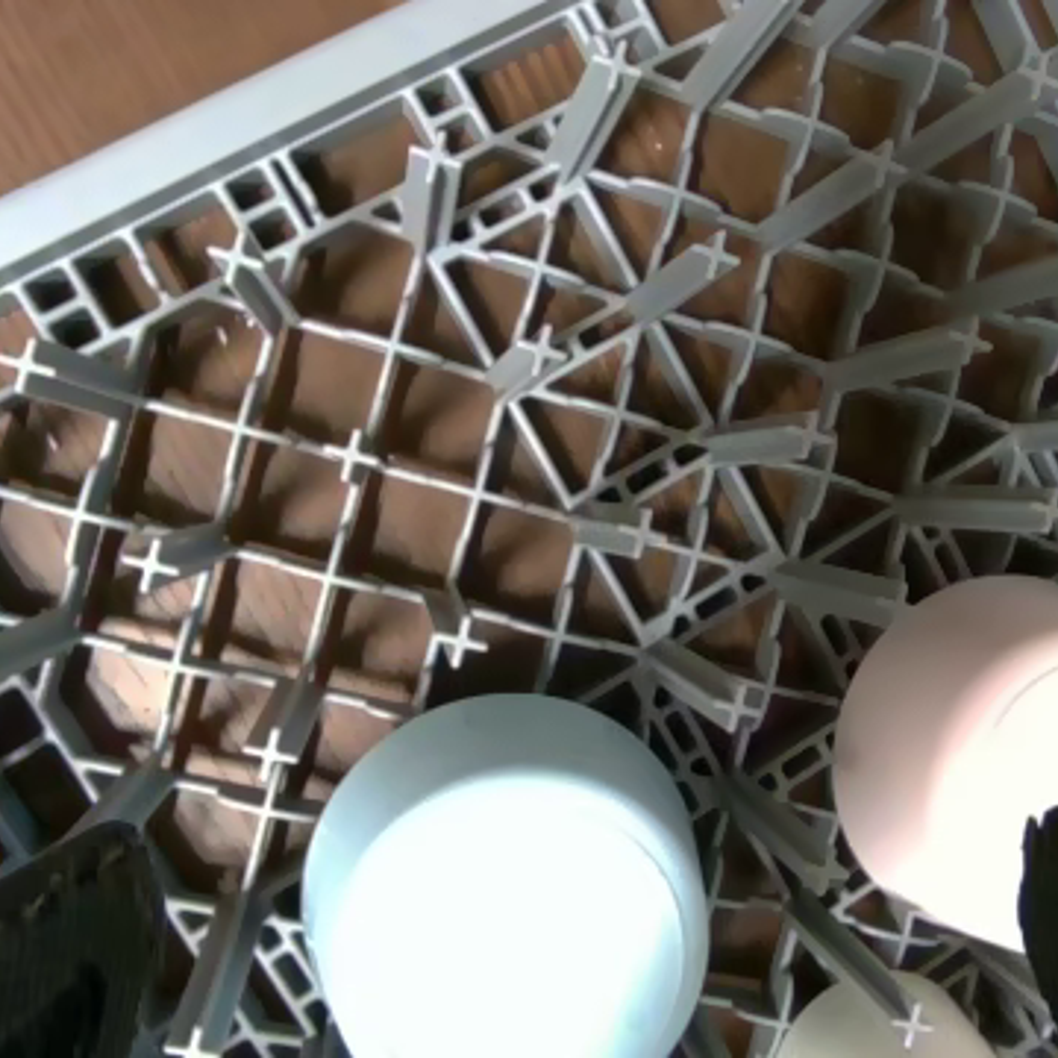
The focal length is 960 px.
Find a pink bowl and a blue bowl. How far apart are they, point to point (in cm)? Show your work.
Pink bowl: at (1033, 750), depth ≈ 27.6 cm
Blue bowl: at (504, 883), depth ≈ 24.7 cm
Offset in the image plane ≈ 15.4 cm
Depth offset = 27.6 - 24.7 = 2.9 cm
Total distance = √(offset in the image plane² + depth offset²) = √(15.4² + 2.9²) = 15.7 cm
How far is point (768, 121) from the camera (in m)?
0.342
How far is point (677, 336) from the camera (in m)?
0.343
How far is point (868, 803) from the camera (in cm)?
30.0
